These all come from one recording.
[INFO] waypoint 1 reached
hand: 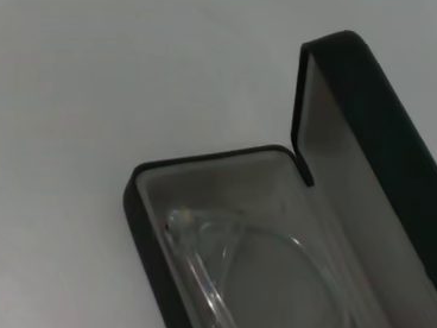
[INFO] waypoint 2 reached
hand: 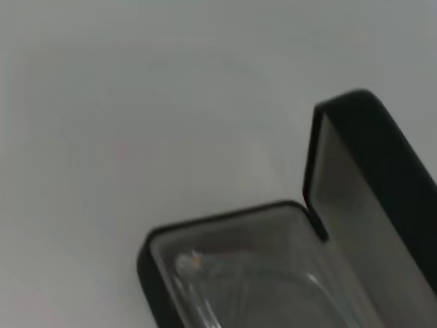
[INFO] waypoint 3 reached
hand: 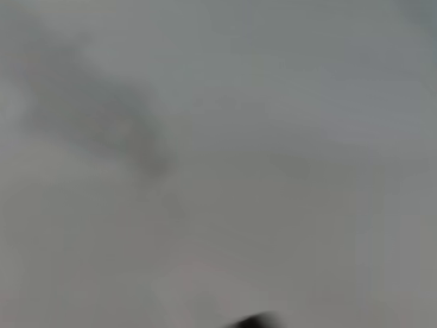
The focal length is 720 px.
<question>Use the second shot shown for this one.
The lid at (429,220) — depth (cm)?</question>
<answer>17.4cm.</answer>
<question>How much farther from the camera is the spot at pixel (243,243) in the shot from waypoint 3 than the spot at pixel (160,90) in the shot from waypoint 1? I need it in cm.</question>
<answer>14.3cm.</answer>
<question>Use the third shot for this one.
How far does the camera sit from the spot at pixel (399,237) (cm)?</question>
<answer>44.3cm.</answer>
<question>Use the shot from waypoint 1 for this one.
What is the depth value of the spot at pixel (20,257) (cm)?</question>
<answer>19.9cm.</answer>
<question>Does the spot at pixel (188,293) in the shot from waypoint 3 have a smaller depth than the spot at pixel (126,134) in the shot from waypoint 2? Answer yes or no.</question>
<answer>No.</answer>
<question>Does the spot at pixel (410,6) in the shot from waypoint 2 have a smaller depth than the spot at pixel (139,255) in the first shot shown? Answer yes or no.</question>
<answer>No.</answer>
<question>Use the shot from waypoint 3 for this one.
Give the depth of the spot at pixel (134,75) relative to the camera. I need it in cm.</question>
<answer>45.7cm.</answer>
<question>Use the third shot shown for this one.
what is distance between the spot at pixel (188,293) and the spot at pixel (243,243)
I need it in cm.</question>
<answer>5.2cm.</answer>
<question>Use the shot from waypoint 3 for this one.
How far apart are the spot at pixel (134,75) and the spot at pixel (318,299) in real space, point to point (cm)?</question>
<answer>18.3cm.</answer>
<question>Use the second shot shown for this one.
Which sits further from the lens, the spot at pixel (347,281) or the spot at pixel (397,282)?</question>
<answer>The spot at pixel (347,281).</answer>
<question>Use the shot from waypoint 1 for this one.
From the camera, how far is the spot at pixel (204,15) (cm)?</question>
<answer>27.7cm.</answer>
